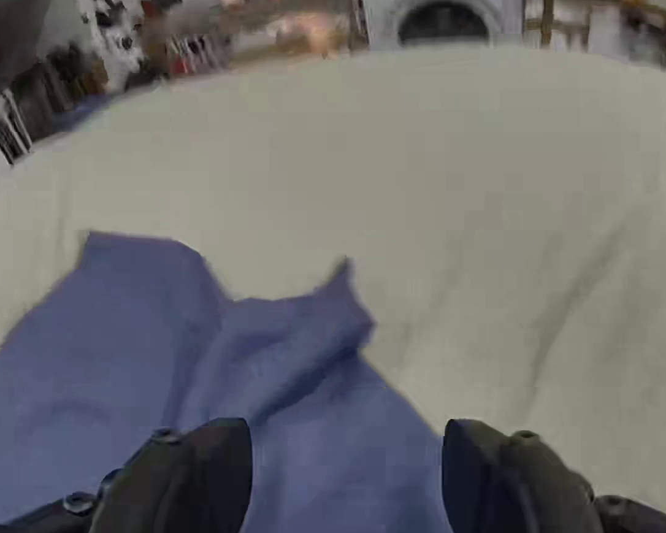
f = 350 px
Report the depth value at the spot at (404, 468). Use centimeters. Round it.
about 17 centimeters
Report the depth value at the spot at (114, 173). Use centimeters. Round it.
about 55 centimeters
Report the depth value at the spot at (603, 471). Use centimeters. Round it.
about 14 centimeters
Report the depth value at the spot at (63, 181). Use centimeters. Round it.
about 60 centimeters
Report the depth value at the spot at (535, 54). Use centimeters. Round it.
about 61 centimeters
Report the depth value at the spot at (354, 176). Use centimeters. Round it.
about 38 centimeters
